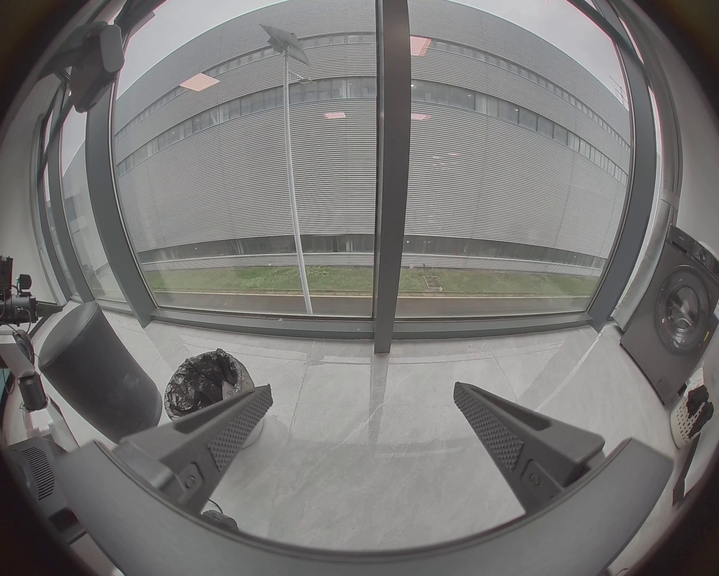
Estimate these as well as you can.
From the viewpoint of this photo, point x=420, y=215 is 0.617 metres away.
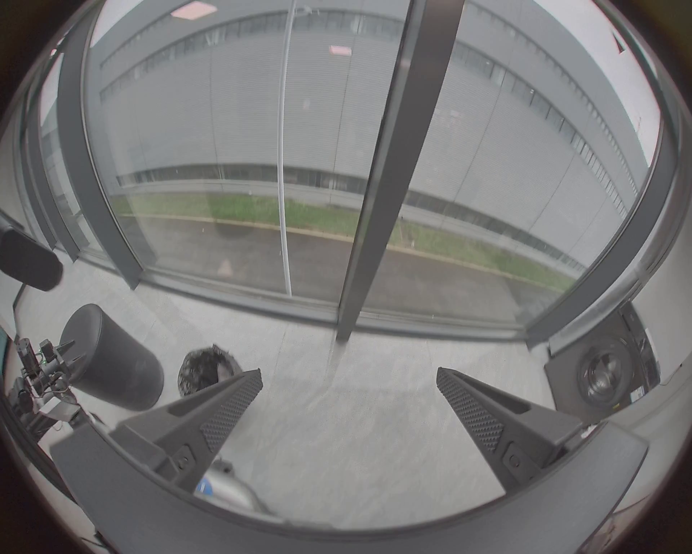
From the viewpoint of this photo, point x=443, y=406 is 0.752 metres away.
